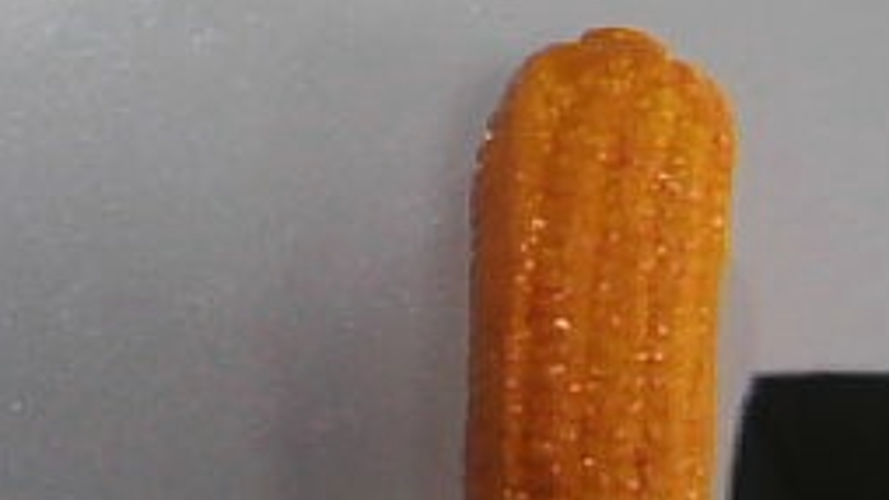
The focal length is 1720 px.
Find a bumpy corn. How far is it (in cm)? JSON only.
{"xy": [607, 162], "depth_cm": 30.4}
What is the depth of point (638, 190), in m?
0.301
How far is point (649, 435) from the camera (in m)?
0.281
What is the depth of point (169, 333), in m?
0.338
